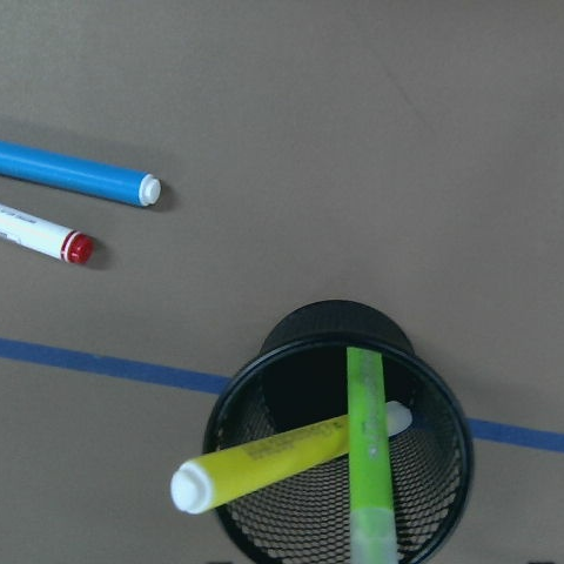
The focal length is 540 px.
If the gripper were lined up over the yellow pen at pixel (215,478) but meant to reach the blue pen at pixel (79,175), which way should it shift in the image, right or left? Answer: left
To touch the blue pen at pixel (79,175) and then the yellow pen at pixel (215,478), should the gripper travel to the right or left? Answer: right
After exchanging the positions of the yellow pen at pixel (215,478) and the blue pen at pixel (79,175), would the camera see the blue pen at pixel (79,175) as the more distant of the two? Answer: no
